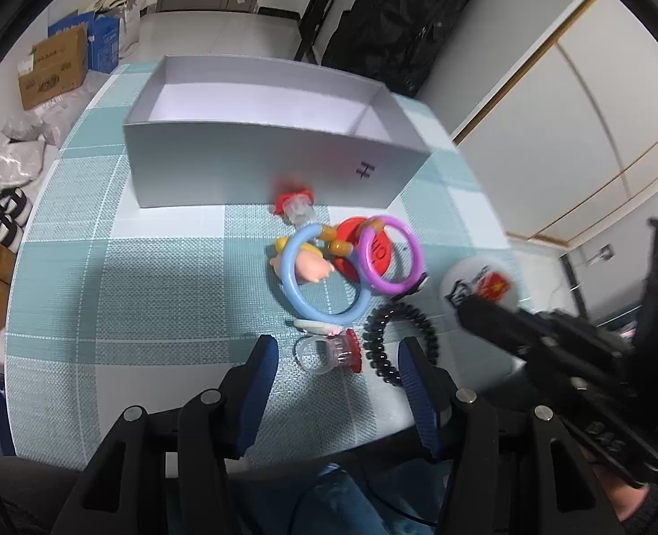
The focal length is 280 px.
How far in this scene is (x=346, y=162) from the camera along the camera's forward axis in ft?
0.508

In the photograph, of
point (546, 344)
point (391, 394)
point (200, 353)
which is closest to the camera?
point (546, 344)

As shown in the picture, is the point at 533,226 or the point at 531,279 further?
the point at 531,279

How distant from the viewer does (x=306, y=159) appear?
0.146 m

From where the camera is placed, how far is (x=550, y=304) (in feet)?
3.570

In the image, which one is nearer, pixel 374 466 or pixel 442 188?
pixel 442 188

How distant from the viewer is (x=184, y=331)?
12.2 centimetres

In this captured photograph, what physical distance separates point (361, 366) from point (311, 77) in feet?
0.694

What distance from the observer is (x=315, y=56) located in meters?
1.084

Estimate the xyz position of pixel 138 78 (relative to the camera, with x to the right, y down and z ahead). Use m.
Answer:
(-0.204, -0.203, 0.189)

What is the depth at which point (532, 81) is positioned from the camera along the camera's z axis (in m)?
0.293

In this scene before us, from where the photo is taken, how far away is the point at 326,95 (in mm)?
201

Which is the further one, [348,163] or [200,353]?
[348,163]

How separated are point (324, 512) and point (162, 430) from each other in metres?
0.224

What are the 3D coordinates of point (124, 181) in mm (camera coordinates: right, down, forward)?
(-137, -59, 142)

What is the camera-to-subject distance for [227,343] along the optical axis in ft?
0.418

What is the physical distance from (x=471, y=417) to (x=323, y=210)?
0.515 ft

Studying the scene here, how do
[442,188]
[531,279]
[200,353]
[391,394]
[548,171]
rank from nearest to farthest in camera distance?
1. [200,353]
2. [391,394]
3. [442,188]
4. [548,171]
5. [531,279]

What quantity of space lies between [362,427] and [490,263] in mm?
106

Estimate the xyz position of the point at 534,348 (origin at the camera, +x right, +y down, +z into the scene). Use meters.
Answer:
(0.088, 0.034, 0.090)

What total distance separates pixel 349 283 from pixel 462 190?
19.8cm

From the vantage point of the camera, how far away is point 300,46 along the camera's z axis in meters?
0.826

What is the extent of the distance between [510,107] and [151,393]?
23.44 inches
